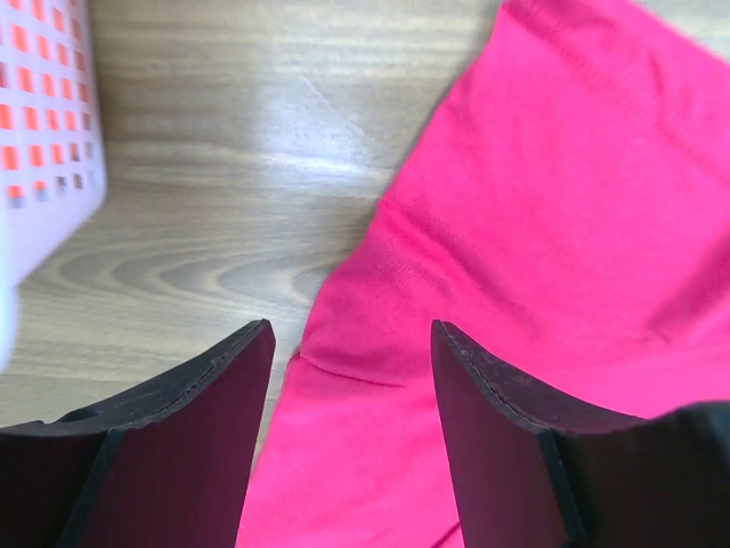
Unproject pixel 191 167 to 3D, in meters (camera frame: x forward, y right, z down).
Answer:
(0.194, -0.077, -0.049)

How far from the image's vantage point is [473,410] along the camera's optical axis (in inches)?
3.66

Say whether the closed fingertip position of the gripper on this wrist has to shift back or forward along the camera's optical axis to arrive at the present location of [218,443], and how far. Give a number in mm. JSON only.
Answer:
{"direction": "back", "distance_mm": 52}

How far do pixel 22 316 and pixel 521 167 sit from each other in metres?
0.248

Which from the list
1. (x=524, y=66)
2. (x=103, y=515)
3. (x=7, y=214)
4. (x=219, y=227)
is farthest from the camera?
(x=219, y=227)

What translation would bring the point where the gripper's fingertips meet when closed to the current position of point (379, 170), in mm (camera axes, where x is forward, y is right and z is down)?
(41, 11, -63)

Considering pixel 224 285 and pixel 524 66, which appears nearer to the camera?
pixel 524 66

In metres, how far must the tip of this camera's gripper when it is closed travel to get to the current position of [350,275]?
0.056

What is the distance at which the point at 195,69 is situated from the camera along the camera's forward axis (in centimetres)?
18.2

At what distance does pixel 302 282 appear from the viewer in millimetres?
207

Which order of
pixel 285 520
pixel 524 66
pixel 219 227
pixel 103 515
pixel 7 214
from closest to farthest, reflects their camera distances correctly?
pixel 103 515 → pixel 7 214 → pixel 524 66 → pixel 219 227 → pixel 285 520

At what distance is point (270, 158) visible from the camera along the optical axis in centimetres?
19.1

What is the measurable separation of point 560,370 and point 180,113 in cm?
20.4

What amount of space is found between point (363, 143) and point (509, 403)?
137 mm

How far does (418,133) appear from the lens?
0.607 feet

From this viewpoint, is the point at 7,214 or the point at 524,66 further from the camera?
the point at 524,66

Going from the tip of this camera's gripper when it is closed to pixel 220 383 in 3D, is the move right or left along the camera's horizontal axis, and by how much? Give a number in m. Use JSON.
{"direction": "left", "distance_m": 0.027}

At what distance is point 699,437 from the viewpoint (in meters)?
0.035

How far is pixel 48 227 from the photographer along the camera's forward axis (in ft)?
0.465

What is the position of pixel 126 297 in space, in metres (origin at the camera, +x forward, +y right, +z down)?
(0.214, -0.117, 0.008)

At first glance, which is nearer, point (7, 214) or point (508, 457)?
point (508, 457)

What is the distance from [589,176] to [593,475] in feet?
0.530

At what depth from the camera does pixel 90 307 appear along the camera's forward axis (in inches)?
8.53

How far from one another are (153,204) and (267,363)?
0.339ft

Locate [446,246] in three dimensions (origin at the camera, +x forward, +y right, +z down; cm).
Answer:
(19.6, 3.4, -1.5)

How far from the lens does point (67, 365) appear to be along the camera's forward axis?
8.95 inches
